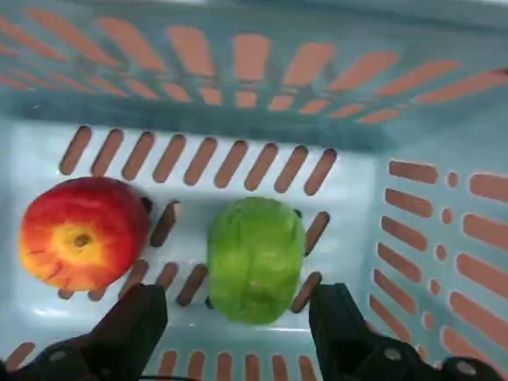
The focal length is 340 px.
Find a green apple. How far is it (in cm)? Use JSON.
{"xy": [255, 260], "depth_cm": 18.2}
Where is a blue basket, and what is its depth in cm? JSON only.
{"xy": [75, 151], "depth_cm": 23.5}
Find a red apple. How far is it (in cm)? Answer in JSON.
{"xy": [82, 233], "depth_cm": 18.5}
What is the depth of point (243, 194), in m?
0.25
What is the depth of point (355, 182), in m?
0.25
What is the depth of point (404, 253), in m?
0.21
